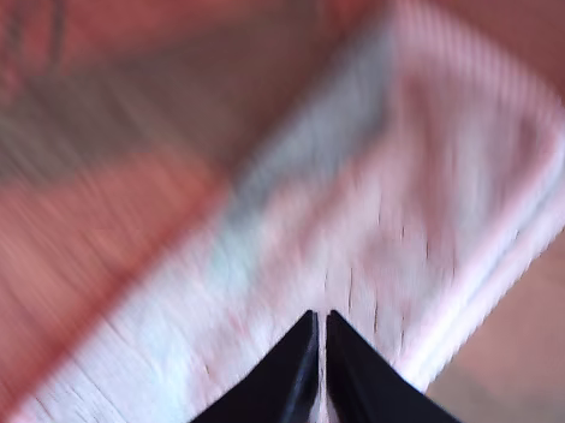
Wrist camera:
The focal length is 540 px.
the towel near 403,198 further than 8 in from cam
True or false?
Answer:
true
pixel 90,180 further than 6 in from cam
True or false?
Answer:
true
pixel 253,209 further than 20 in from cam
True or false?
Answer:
false
